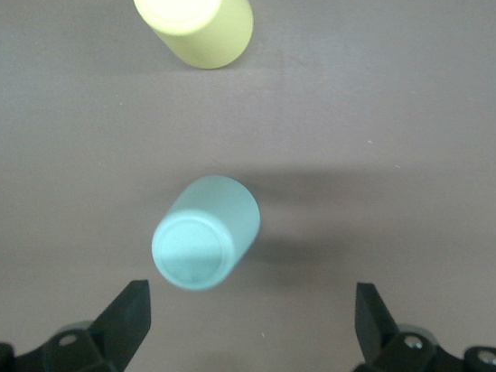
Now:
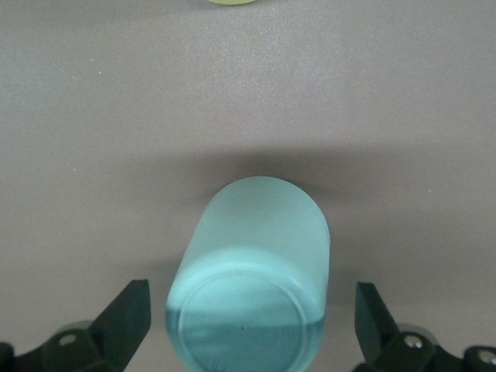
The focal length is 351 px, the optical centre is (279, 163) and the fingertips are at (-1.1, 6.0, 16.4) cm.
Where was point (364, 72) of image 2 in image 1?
[285, 115]
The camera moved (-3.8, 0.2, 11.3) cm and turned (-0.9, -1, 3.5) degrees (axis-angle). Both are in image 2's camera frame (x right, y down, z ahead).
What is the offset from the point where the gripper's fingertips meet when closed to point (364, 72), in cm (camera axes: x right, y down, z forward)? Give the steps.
Same point in image 1: (285, 115)
Lens distortion: small
With the camera's turn undone = (285, 115) rotated by (0.9, 1, -3.5) degrees = (288, 109)
Parallax in x = 288 - 364 = -76 px
Pixels from centre = 288 - 279 = 9 px
Depth = (focal length * move right - pixels from centre * move ahead) / parallax = (351 * (-3.8) - 9 * 11.3) / (-76) = (-1333.8 - 101.7) / (-76) = -1435.5 / (-76) = 18.9 cm
Right of the camera = (x - centre x) * depth / focal length = (364 - 279) * 18.9 / 351 = 4.6 cm
Down from the camera = (y - centre y) * depth / focal length = (72 - 163) * 18.9 / 351 = -4.9 cm
Offset = (right, down, depth) - fingertips = (4.6, -4.9, 18.9) - (-1.1, 6.0, 16.4) = (5.7, -10.9, 2.5) cm
Would closing now pinch that exact spot? no
